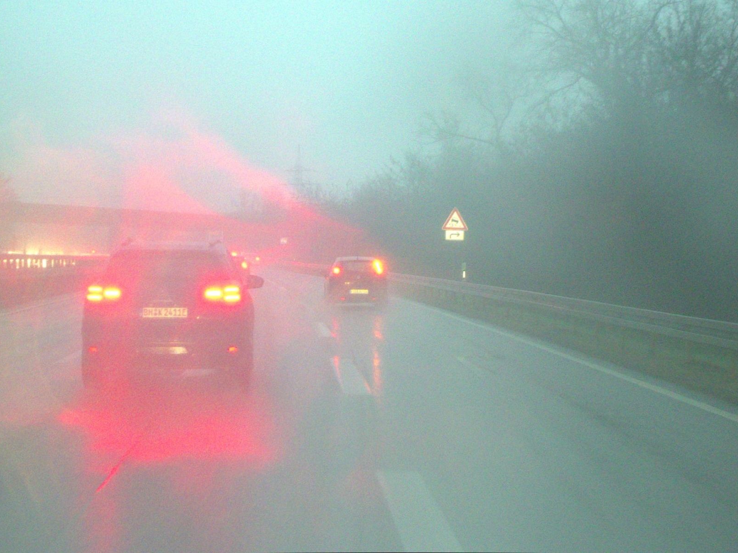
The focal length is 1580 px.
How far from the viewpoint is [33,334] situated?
15.8 m

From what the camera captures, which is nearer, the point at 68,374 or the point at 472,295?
the point at 68,374

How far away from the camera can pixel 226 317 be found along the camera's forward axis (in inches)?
628

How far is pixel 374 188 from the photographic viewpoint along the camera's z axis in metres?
50.5

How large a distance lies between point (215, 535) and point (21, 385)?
7.47 m

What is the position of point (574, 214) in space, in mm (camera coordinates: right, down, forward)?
(6528, -1935, 49973)

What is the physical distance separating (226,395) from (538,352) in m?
34.9

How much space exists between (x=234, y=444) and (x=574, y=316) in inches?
1385

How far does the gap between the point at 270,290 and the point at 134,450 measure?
2082 millimetres

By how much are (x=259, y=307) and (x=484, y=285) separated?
34747 millimetres

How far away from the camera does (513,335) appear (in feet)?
165

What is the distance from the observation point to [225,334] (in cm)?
1601

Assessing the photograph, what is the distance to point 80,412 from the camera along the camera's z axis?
621 inches

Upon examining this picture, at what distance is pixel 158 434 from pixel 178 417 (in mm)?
260

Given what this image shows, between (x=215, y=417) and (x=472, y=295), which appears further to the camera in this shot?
(x=472, y=295)

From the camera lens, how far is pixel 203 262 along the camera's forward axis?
15930mm

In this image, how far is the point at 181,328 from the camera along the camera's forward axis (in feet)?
52.1

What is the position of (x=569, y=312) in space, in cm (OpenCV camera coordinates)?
(637, 115, 5014)

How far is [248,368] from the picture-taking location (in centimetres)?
1601

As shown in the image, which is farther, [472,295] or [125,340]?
[472,295]

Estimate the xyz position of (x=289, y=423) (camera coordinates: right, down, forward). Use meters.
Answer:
(-0.80, 1.47, 15.92)
